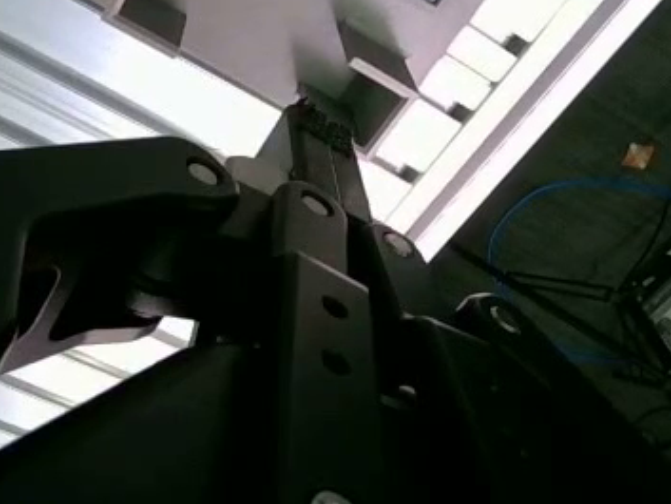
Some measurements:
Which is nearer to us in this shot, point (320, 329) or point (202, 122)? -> Point (320, 329).
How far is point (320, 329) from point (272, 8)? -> 25.4 cm.
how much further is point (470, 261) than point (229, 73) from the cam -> 104.8 cm.
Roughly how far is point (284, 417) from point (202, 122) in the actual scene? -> 29.4 cm.
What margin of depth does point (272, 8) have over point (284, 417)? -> 24.2 cm.
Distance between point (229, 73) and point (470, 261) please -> 109.0 cm.
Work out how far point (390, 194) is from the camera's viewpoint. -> 38.7 cm.
